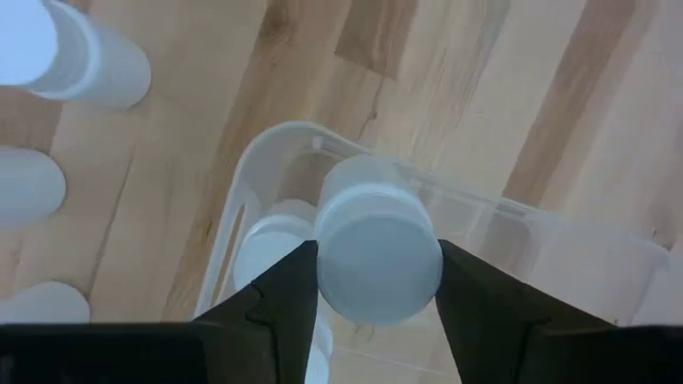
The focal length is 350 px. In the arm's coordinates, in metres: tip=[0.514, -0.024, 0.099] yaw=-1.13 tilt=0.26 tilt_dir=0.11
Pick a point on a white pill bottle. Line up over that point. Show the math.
White pill bottle: pixel (380, 254)
Where the gripper would land: (374, 254)
Gap right in the image ≈ -0.001 m
Gap up in the image ≈ 0.004 m
Image right, in the arm's axes = (cos(yaw), sin(yaw)) = (cos(-1.13), sin(-1.13)) = (0.427, -0.904)
Image up, in the arm's axes = (-sin(yaw), cos(yaw)) = (0.904, 0.427)
Move = gap right × image right + gap up × image up = -0.001 × (0.427, -0.904) + 0.004 × (0.904, 0.427) = (0.003, 0.003) m
New position = tip + move = (0.514, -0.024) + (0.003, 0.003) = (0.517, -0.021) m
Length of the move = √(0.003² + 0.003²) = 0.004 m
Lined up before the move (within 0.02 m)? 0.004 < 0.02, so yes
